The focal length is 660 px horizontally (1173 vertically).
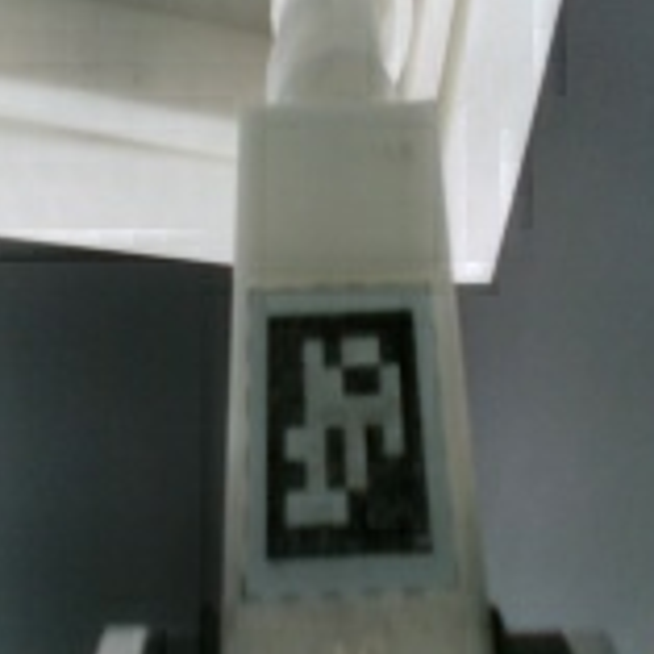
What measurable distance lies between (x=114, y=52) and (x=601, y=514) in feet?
0.74

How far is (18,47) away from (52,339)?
82mm

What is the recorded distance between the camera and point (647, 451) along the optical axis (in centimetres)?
27.2

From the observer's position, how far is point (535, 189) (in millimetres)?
215

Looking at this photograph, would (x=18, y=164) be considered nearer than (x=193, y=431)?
Yes

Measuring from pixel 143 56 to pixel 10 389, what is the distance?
0.371 feet

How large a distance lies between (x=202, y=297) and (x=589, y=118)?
0.427ft

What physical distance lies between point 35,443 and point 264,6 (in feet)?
0.47

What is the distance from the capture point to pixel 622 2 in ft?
0.62

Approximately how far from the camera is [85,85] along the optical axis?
165mm

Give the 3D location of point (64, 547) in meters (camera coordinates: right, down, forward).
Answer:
(-0.115, 0.054, 0.285)

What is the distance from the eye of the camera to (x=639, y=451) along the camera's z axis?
0.892 ft

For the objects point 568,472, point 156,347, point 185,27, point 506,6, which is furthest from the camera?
point 568,472

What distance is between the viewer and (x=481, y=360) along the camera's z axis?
0.25 metres

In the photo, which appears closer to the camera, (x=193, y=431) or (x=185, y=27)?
(x=185, y=27)

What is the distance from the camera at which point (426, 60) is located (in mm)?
164

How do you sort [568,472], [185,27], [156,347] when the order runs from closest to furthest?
[185,27] < [156,347] < [568,472]

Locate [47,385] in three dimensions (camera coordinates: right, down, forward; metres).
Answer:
(-0.104, 0.012, 0.244)

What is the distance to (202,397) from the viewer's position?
0.25 meters

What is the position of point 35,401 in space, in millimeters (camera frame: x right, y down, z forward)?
(-110, 16, 247)

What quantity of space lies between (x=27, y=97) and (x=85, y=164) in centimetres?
1.6

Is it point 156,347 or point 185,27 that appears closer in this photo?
point 185,27

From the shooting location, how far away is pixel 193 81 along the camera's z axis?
0.565 ft
